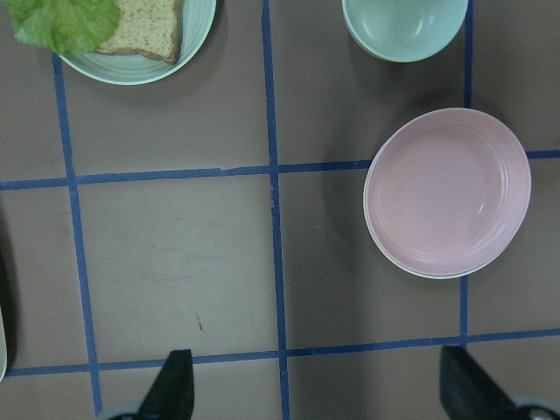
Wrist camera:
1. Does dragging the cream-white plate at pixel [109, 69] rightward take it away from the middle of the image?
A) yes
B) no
B
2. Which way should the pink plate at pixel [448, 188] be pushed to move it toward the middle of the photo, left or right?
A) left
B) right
A
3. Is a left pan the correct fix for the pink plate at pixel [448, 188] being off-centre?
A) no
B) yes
A
